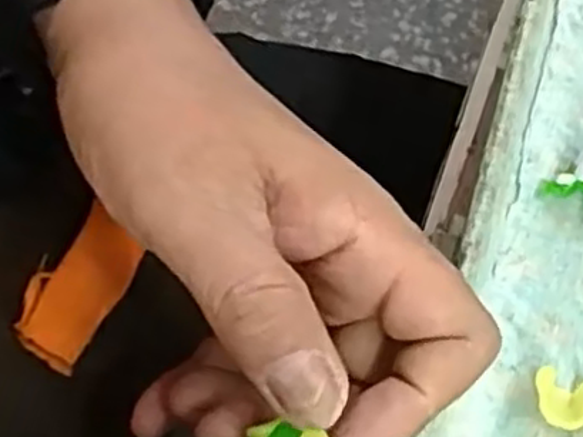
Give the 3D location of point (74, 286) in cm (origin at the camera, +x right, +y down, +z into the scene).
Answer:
(-6.7, 2.3, 30.8)

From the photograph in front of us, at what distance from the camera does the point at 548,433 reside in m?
0.266

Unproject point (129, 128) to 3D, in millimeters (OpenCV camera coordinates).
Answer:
(-36, -20, 224)

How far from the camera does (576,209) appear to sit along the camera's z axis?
288 mm

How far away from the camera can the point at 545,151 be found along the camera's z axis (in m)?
0.297

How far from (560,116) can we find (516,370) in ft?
0.306

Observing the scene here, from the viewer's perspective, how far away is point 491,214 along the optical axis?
0.911ft

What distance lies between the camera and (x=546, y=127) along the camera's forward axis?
11.85 inches

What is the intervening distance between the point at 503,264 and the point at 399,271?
0.246ft

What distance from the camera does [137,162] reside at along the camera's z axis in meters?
0.221

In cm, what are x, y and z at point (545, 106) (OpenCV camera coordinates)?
(9.0, -4.1, 30.3)

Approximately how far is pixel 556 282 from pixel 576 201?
2.9 cm

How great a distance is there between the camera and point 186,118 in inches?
8.82

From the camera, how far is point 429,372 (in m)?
0.223

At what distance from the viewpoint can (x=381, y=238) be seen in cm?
22.5
